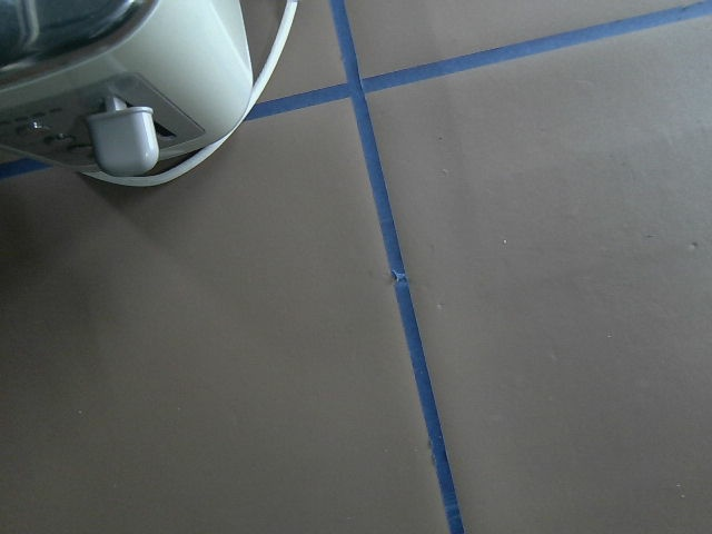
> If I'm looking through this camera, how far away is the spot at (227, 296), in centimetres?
Around 35.7 cm.
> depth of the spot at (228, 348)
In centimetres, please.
Maybe 35.7 cm.
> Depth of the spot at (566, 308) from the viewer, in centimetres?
Looks like 35.9 cm.
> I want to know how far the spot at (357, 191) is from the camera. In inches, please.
Looks like 14.0 in.
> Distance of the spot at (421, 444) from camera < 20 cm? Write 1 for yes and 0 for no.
0
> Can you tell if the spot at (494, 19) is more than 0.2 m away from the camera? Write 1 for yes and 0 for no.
1
